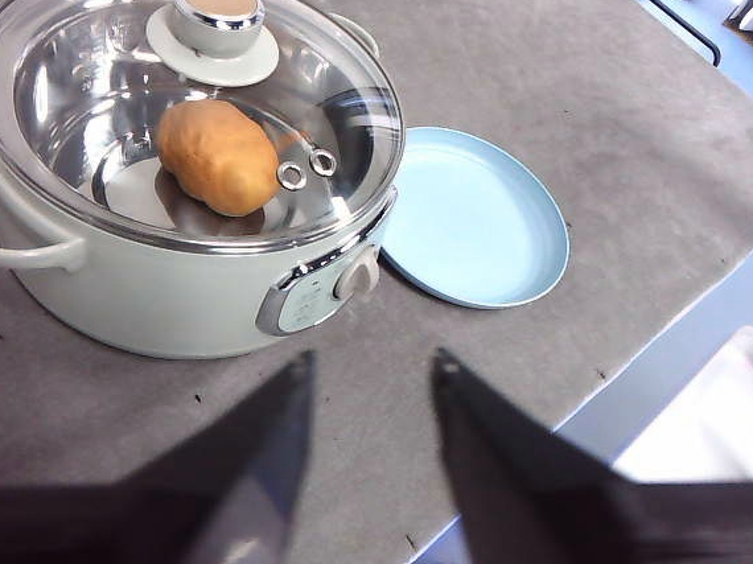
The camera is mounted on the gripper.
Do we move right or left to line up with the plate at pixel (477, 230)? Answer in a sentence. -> In this image, the plate at pixel (477, 230) sits on the gripper's right.
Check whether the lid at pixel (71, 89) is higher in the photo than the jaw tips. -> Yes.
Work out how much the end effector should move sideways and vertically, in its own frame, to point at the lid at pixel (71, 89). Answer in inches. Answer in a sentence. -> To line the gripper up with the lid at pixel (71, 89) in its own frame, it should move 7.5 in to the left and 1.3 in up.
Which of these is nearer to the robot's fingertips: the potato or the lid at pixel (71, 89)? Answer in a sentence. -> The hand is nearer to either the potato or the lid at pixel (71, 89), and that one is the potato.
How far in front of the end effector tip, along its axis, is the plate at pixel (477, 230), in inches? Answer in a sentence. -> The fingertips would draw even with the plate at pixel (477, 230) after a forward move of 15.7 in.
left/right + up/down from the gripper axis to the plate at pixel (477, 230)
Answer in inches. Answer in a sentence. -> To center the plate at pixel (477, 230) on the tool axis, the gripper moves 3.7 in to the right and 4.1 in down.
